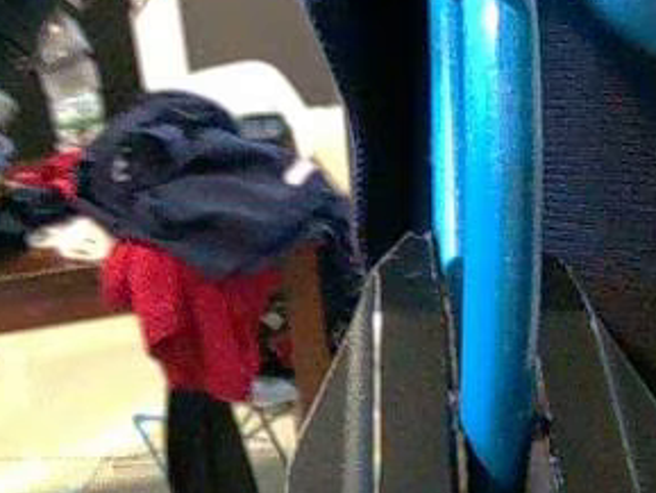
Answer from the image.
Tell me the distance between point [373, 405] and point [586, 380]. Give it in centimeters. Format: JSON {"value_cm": 1.9}
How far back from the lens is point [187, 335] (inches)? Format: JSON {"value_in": 38.3}
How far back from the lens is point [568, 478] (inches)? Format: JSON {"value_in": 2.8}
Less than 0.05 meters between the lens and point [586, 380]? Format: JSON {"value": false}
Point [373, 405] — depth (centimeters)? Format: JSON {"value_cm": 7.5}
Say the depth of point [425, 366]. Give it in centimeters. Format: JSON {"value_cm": 7.8}
